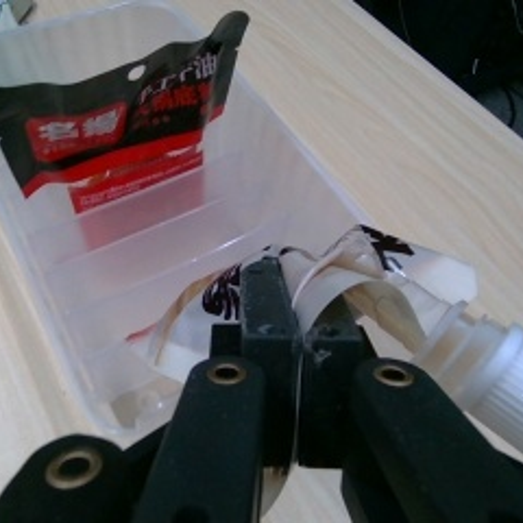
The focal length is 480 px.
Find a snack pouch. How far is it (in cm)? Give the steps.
Location: (99, 136)
Edge pixels: (8, 160), (228, 89)
Apparent size = sqrt((228 - 8)^2 + (160 - 89)^2) = 231 px
Physical size ≈ 11.1 cm
Depth = focal length * physical size / apparent size = 480 * 11.1 / 231 = 23.1 cm
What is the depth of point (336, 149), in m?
0.369
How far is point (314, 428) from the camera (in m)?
0.076
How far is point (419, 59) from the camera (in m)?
0.440
